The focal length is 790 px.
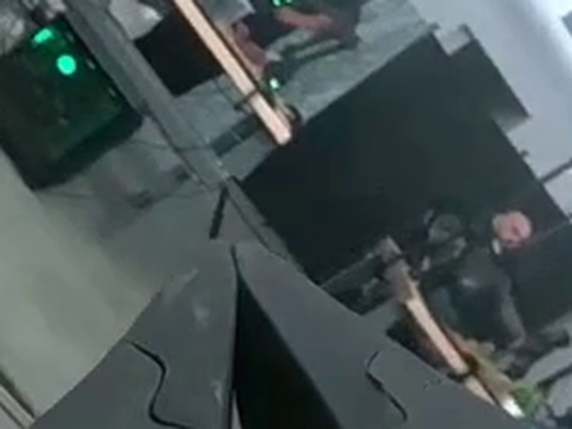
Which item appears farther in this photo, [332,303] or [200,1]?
[200,1]

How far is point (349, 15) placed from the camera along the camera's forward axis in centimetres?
344.6

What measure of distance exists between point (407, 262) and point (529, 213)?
25.86 inches

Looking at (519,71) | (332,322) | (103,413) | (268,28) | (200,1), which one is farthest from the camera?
(519,71)

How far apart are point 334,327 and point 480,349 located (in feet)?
12.123

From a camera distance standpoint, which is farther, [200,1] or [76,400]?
[200,1]

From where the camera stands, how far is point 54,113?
9.082 feet

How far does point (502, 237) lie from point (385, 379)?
393.7 centimetres

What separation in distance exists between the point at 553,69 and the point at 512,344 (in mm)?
1267

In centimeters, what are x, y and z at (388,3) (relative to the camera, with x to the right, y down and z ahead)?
(46.1, -97.3, 369.2)

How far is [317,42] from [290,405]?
3.434 meters

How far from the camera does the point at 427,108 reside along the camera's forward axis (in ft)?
12.935

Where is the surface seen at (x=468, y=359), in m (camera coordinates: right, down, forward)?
(0.729, 0.586, 3.504)

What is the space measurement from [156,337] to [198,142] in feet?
10.076

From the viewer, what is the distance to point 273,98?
305.1cm

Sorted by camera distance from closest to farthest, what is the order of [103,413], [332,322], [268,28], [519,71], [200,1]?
[103,413], [332,322], [200,1], [268,28], [519,71]

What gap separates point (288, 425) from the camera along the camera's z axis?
0.079 m

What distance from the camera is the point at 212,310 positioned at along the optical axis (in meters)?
0.084

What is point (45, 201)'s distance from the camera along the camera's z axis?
2881 millimetres

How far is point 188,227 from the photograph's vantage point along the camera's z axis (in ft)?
13.939

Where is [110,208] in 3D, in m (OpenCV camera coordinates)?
(-0.758, -0.024, 3.360)

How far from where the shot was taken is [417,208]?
13.043 feet
